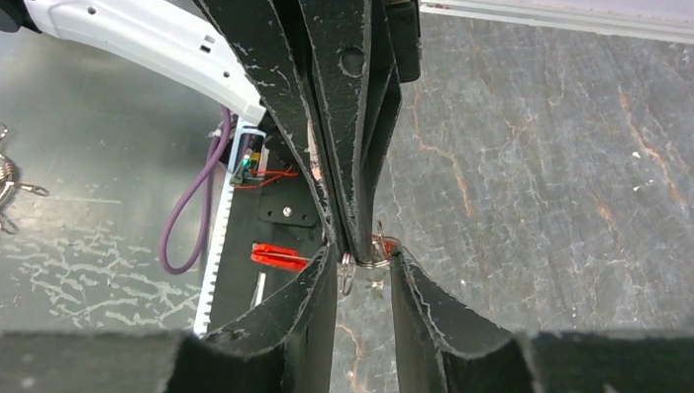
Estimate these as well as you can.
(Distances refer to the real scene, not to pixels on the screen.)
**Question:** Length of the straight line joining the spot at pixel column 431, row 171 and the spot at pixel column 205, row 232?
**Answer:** around 276mm

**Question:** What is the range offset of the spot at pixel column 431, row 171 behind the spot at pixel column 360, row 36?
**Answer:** around 399mm

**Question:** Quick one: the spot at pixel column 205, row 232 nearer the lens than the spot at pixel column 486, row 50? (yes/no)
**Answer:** yes

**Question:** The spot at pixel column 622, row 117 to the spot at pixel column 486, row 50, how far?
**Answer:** around 199mm

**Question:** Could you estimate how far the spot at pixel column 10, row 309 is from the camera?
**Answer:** around 473mm

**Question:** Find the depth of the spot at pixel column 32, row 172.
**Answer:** around 521mm

